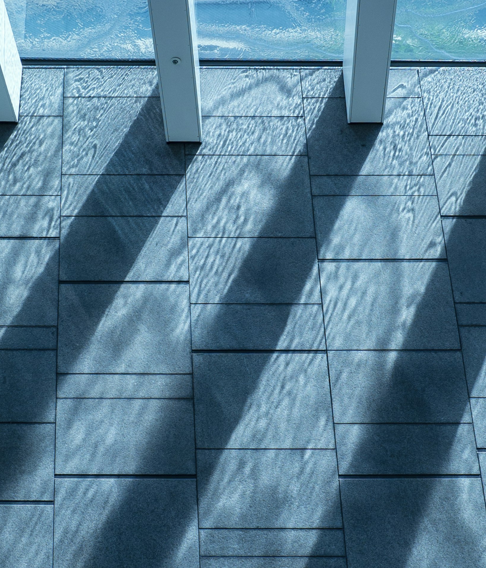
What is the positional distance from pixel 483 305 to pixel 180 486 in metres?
2.22

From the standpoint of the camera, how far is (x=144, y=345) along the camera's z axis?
7.30m

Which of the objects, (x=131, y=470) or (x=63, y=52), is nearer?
(x=131, y=470)

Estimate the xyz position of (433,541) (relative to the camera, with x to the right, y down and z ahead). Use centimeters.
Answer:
(108, 146, 670)

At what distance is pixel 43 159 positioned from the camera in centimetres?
803

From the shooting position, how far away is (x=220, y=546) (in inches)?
264

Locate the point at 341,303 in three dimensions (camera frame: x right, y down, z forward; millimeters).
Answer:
(628, 123, 7434)

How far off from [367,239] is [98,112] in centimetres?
213

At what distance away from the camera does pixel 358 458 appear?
693cm

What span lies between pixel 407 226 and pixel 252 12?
1.77m

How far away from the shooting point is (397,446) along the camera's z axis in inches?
274

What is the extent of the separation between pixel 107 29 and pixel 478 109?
266 cm

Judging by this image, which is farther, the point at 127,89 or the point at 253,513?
the point at 127,89

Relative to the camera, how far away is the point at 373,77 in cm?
766

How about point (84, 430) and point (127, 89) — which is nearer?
point (84, 430)

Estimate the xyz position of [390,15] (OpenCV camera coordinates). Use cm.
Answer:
(92, -167, 712)

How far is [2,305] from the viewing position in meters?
7.47

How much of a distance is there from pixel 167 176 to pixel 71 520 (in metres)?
2.40

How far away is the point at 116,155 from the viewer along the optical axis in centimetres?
803

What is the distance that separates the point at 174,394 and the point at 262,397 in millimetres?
534

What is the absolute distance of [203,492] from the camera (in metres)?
6.85
